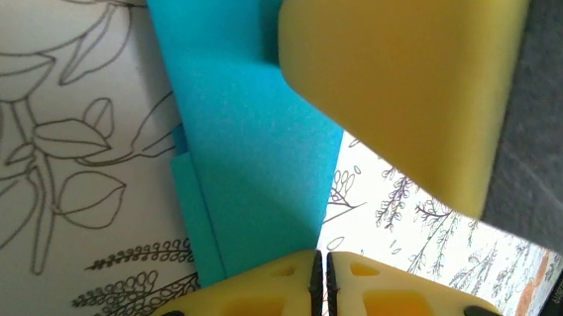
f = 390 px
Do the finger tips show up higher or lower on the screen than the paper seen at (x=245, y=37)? Lower.
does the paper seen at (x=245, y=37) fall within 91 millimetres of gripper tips Yes.
